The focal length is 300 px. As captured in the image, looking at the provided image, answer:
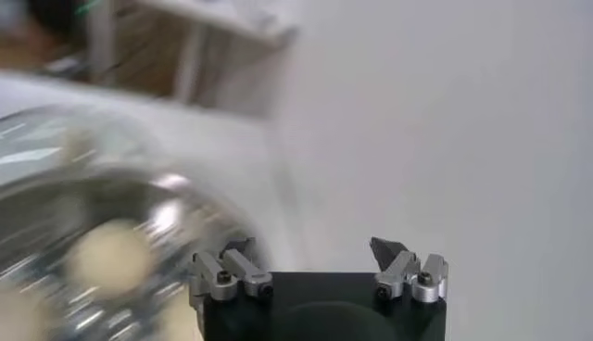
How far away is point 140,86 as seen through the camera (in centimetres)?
134.6

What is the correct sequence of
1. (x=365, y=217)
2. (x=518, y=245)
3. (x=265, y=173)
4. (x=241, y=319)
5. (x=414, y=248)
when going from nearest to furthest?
(x=241, y=319) → (x=518, y=245) → (x=414, y=248) → (x=365, y=217) → (x=265, y=173)

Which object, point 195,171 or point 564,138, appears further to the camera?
point 195,171

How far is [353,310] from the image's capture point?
133 mm

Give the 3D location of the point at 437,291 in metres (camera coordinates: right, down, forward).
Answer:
(0.066, 0.057, 0.143)

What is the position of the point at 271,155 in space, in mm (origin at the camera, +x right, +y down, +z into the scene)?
(-71, -42, 776)

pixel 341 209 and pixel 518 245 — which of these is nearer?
pixel 518 245

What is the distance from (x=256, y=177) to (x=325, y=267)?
0.271 metres

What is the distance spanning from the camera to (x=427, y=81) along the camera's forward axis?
1.246 ft

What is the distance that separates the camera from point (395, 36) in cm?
44.6

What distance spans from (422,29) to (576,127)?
22.5cm

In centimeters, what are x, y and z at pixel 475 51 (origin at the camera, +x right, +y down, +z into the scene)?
(19.0, -13.0, 32.5)

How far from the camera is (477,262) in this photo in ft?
0.981

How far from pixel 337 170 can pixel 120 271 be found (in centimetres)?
35.5

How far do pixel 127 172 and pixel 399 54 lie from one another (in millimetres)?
390

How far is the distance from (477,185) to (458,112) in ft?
0.281

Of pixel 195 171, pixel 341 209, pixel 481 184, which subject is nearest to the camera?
pixel 481 184

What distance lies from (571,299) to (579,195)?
8.0 cm

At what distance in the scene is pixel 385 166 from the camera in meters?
0.436

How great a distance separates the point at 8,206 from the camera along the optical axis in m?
0.281

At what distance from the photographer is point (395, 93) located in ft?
1.422

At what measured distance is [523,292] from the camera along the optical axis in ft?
0.851

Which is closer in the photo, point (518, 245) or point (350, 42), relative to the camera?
point (518, 245)
